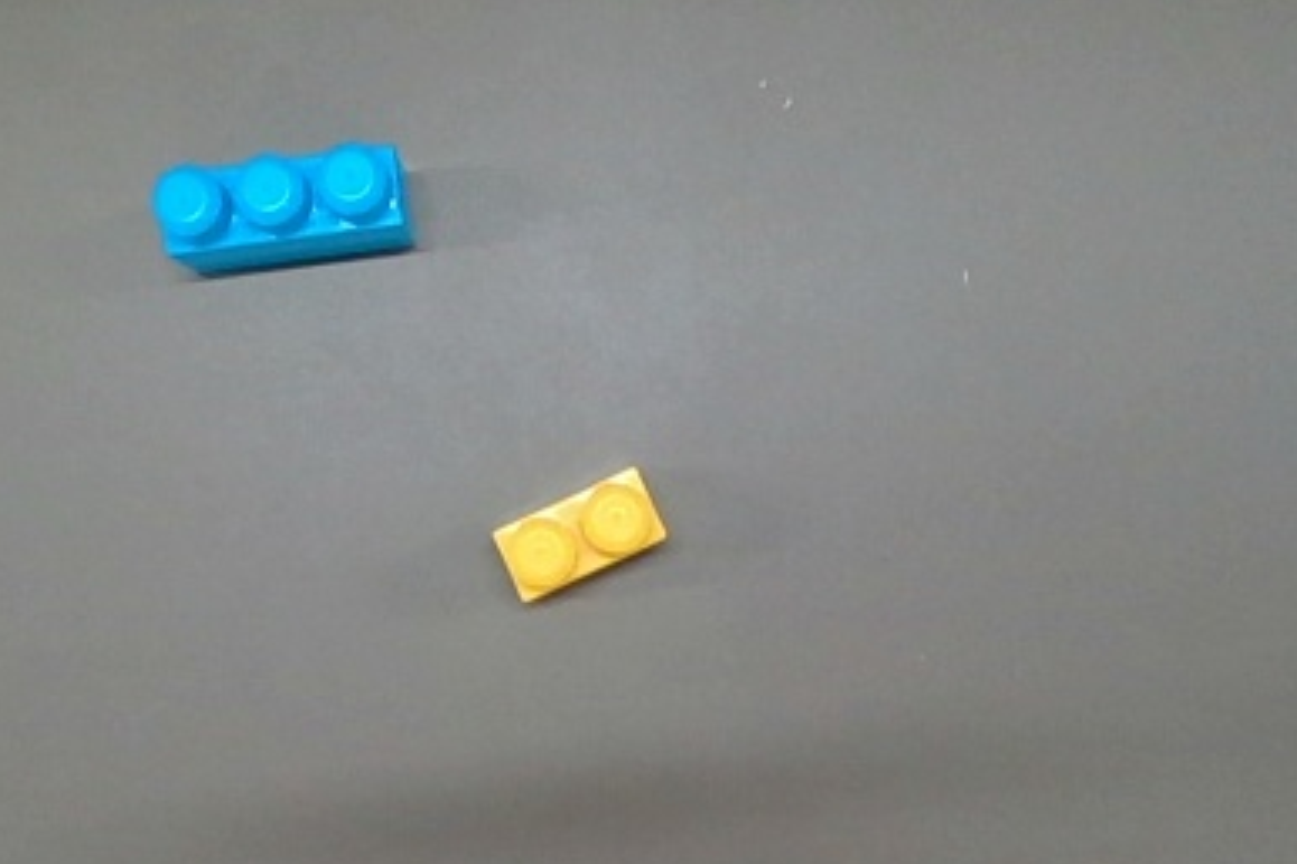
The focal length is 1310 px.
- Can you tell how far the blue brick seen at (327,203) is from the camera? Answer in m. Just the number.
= 0.496
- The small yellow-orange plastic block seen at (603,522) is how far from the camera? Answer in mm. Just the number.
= 504
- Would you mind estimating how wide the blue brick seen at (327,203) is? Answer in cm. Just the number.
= 4.4
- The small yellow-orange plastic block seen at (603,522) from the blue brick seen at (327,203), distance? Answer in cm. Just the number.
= 16.1
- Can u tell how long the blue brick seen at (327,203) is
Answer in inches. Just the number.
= 3.7
